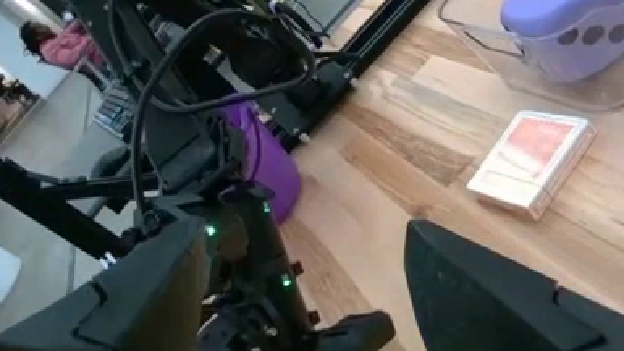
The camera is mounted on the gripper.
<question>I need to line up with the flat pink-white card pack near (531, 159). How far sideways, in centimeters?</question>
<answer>right 21.8</answer>
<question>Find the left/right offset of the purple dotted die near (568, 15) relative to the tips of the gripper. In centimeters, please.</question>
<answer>right 24.4</answer>
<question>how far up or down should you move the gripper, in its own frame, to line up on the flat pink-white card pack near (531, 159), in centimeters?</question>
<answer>down 10.7</answer>
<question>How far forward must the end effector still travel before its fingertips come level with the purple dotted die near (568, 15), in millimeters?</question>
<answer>347</answer>
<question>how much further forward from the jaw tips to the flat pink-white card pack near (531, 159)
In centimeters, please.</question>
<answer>31.4</answer>
